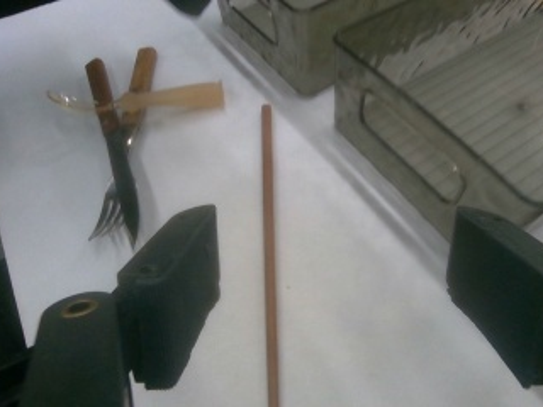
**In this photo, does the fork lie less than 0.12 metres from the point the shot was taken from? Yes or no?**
No

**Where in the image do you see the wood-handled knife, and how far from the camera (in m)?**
column 114, row 144, 0.288 metres

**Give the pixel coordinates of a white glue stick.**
I can't see the white glue stick here.

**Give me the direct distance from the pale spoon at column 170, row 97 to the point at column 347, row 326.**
The segment joining the pale spoon at column 170, row 97 and the point at column 347, row 326 has a length of 0.216 metres.

